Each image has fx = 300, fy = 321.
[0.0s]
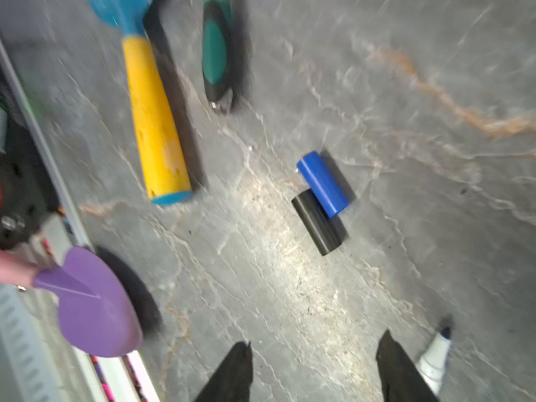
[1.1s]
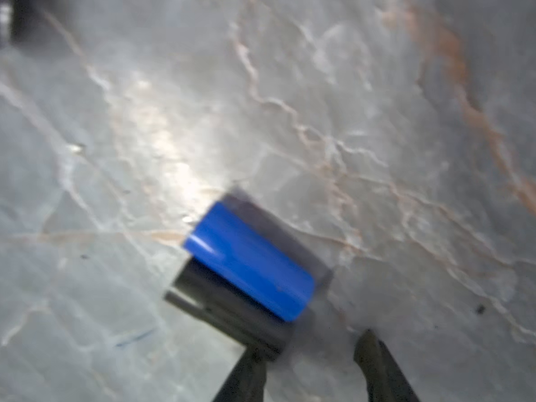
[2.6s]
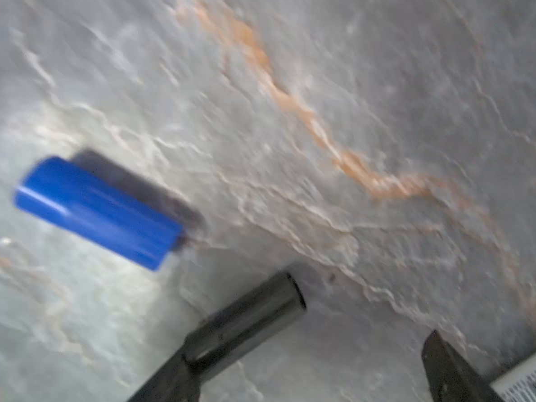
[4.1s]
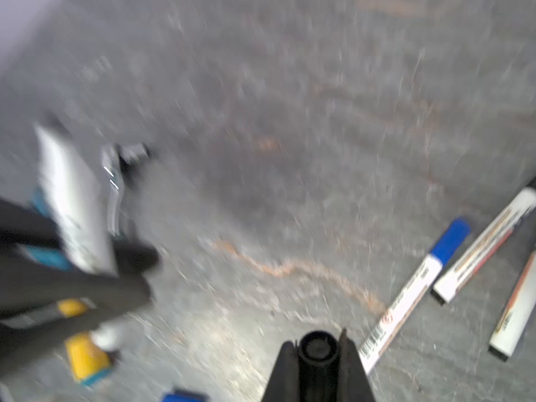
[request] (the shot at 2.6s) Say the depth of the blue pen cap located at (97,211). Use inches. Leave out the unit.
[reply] 3.2
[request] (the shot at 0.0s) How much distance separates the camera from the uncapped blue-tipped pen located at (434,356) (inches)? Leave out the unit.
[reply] 5.5
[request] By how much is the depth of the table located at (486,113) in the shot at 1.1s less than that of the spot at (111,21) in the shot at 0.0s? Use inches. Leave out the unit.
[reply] 6.1
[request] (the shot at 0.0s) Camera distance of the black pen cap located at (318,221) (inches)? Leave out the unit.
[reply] 6.4
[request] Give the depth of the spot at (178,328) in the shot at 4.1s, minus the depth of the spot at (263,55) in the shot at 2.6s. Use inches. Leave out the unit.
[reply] 8.5
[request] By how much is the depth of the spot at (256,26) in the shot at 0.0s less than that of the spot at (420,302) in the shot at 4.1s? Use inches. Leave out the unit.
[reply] 1.3
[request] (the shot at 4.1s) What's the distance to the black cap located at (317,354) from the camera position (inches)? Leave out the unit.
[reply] 3.4
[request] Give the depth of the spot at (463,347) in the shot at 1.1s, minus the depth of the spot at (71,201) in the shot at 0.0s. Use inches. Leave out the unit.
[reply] -7.1
